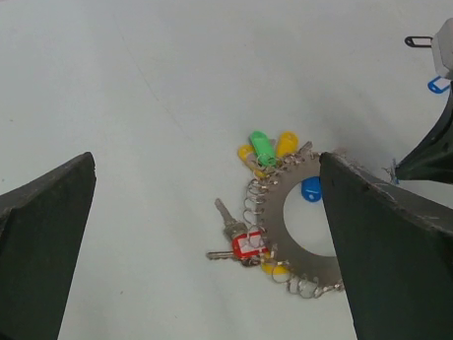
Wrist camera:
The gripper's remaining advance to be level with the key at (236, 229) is 0.084 metres.
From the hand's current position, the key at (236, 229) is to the right.
